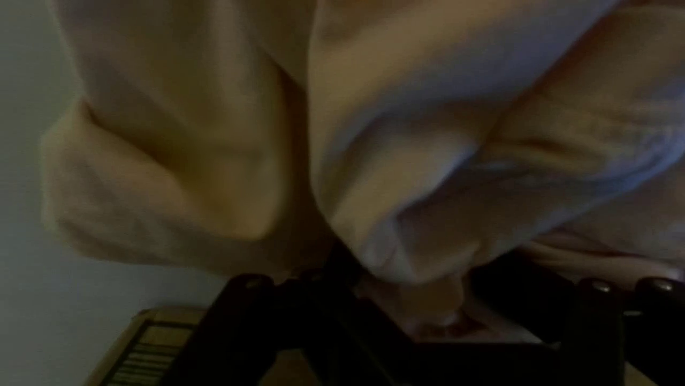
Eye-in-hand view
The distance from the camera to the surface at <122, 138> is 12.8 cm.
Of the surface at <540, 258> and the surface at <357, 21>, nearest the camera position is the surface at <357, 21>.
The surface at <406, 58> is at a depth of 7.6 cm.
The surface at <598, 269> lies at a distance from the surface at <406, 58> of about 9.4 cm.
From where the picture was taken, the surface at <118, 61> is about 11.2 cm away.
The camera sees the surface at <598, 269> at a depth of 12.1 cm.
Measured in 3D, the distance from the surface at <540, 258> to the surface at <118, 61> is 14.7 cm.
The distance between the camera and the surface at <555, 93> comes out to 8.1 cm.
